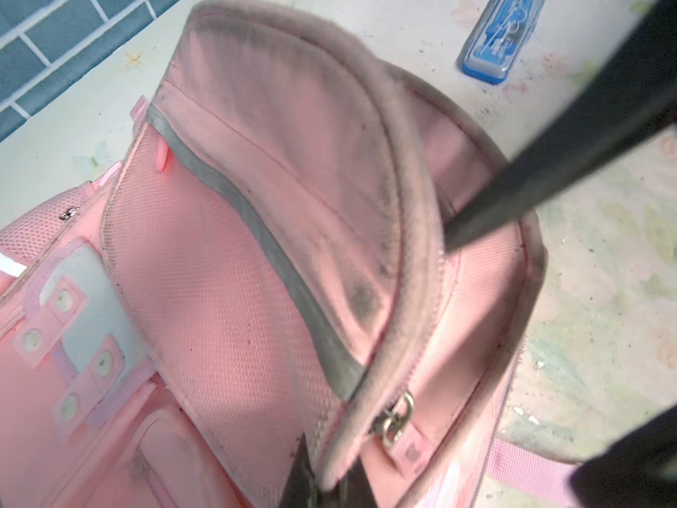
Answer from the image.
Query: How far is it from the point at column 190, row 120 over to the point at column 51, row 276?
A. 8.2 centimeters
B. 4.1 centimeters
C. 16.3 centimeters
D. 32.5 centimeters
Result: C. 16.3 centimeters
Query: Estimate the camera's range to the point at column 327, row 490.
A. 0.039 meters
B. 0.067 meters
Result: B. 0.067 meters
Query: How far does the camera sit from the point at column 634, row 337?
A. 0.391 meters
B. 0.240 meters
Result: B. 0.240 meters
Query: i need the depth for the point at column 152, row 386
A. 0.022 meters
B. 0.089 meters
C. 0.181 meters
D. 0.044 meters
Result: C. 0.181 meters
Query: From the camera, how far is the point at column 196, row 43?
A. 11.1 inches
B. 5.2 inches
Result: B. 5.2 inches
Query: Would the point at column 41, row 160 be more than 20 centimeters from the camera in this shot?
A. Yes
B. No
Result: A. Yes
